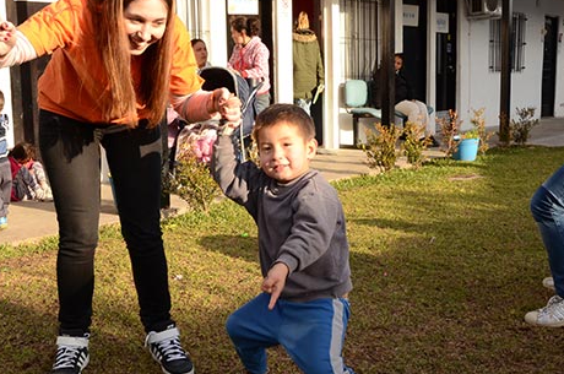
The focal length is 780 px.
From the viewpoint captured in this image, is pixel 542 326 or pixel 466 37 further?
pixel 466 37

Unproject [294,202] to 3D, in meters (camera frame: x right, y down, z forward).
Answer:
(0.04, 0.06, 2.72)

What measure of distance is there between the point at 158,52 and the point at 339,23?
9.61 metres

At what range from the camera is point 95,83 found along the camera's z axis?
3029mm

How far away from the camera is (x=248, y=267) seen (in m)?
5.16

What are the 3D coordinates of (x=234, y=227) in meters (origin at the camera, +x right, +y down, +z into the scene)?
(-0.39, 0.33, 6.39)

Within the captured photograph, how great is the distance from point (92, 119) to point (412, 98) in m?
11.0

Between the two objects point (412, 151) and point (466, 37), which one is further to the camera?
point (466, 37)

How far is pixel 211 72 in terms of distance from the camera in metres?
7.54

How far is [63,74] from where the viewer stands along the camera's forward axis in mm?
3084

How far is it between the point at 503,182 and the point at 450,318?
508cm

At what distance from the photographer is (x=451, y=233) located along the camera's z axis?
20.4 ft

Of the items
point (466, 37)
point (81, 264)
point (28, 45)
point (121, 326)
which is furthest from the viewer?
point (466, 37)

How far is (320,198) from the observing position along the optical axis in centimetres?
270

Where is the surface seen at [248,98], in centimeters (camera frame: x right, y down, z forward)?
(-34, -88, 783)

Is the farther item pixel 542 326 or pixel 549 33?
pixel 549 33

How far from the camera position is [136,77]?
3.13 metres

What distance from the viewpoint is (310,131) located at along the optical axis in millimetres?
2799

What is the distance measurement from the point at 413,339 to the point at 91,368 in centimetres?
154

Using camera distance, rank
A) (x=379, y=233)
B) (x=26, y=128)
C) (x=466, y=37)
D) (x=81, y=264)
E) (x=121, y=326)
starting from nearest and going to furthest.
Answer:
(x=81, y=264) → (x=121, y=326) → (x=379, y=233) → (x=26, y=128) → (x=466, y=37)

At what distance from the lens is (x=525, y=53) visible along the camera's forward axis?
1887cm

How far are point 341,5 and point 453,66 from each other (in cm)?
444

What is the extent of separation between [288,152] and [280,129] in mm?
92
